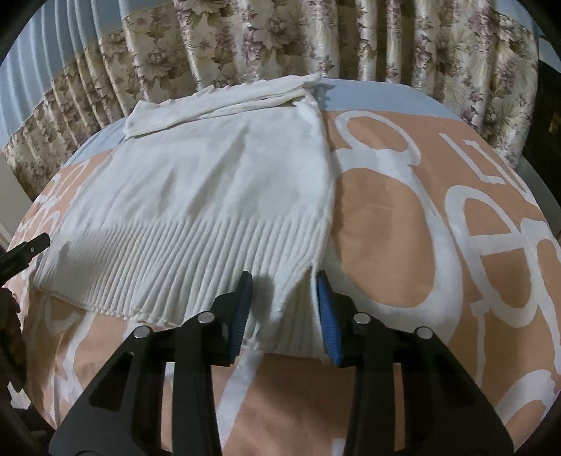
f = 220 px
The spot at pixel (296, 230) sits 141 millimetres from the camera.
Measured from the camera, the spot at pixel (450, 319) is 90 millimetres away.
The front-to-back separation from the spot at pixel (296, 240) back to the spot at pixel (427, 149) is 67 millimetres.
